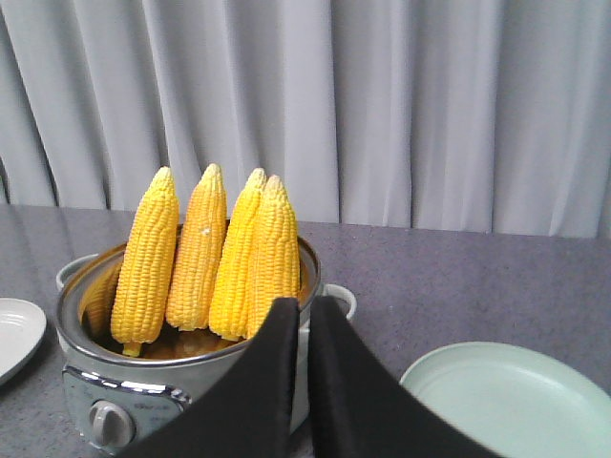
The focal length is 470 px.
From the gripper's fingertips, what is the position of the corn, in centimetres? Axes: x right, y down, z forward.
(-10.2, 1.0, 36.9)
